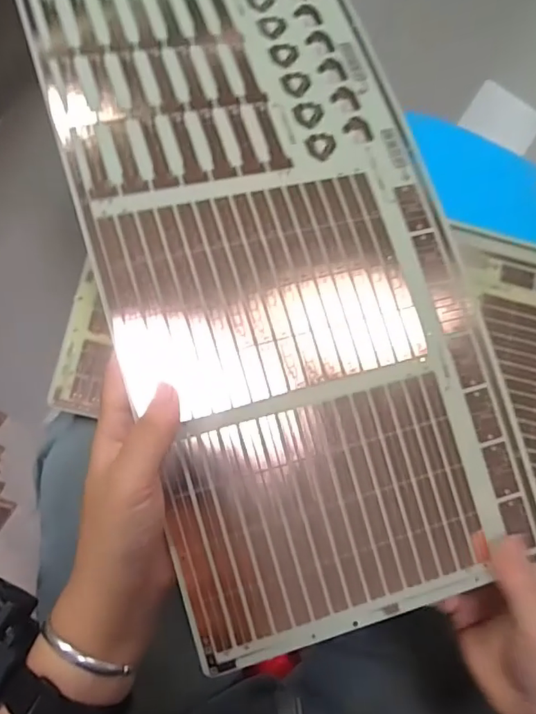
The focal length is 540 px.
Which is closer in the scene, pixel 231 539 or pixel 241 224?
pixel 231 539

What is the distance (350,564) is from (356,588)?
0.044ft

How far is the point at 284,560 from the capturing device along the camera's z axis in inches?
11.16

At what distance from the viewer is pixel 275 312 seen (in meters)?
0.309

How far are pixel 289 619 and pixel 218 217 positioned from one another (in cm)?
22.6

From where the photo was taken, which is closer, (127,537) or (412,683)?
(127,537)

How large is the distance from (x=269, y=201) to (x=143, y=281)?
0.090 meters

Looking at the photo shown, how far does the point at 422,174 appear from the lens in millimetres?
359

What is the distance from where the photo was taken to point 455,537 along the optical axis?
0.994ft

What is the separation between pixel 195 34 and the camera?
14.10 inches

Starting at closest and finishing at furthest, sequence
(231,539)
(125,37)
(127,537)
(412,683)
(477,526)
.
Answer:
1. (127,537)
2. (231,539)
3. (477,526)
4. (125,37)
5. (412,683)

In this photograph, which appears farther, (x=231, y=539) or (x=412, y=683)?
(x=412, y=683)

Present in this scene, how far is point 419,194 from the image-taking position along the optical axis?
0.354m

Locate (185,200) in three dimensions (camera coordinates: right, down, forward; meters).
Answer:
(-0.048, -0.086, 0.315)

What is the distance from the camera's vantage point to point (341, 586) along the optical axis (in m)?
0.287

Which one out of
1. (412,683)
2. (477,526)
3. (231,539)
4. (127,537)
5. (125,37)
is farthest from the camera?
(412,683)

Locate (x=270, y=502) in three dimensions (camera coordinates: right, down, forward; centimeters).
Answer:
(0.1, 8.1, 28.8)

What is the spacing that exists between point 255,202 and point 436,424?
0.165 metres

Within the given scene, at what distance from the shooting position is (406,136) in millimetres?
365

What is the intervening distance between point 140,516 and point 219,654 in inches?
3.40

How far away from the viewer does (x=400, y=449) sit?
30.7 cm

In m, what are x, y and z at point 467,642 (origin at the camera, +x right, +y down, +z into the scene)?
(0.126, 0.183, 0.333)

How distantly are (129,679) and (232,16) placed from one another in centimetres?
40.4
